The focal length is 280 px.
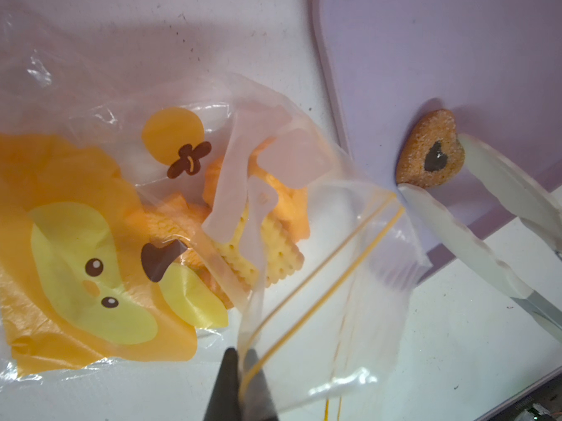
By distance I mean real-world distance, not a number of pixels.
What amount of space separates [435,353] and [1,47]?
1.304 feet

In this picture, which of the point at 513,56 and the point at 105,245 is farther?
the point at 513,56

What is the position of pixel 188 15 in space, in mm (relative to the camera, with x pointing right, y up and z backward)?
(-45, 88, -127)

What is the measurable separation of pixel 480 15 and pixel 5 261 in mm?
311

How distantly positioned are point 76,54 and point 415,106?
8.10 inches

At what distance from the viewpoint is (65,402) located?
149mm

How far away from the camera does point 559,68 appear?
267 mm

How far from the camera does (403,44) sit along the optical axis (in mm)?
190

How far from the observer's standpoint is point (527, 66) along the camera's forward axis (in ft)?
0.816

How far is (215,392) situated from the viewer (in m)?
0.073

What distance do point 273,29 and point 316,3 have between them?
0.027 m

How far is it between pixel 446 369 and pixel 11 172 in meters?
0.407

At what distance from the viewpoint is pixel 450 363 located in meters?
0.333

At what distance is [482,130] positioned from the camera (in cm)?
24.7

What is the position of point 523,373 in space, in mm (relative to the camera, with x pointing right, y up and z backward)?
(308, -198, -418)

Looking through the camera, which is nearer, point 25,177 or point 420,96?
point 25,177

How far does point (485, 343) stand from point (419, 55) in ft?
1.022

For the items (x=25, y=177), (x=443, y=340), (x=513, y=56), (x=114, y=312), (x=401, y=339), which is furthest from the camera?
(x=443, y=340)

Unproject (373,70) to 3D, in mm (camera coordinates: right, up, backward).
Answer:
(56, 82, -185)

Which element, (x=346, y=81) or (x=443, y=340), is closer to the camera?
(x=346, y=81)

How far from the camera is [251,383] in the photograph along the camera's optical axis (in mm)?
77

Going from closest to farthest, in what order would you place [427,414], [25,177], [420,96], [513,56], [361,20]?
[25,177]
[361,20]
[420,96]
[513,56]
[427,414]

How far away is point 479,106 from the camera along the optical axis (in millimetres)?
237
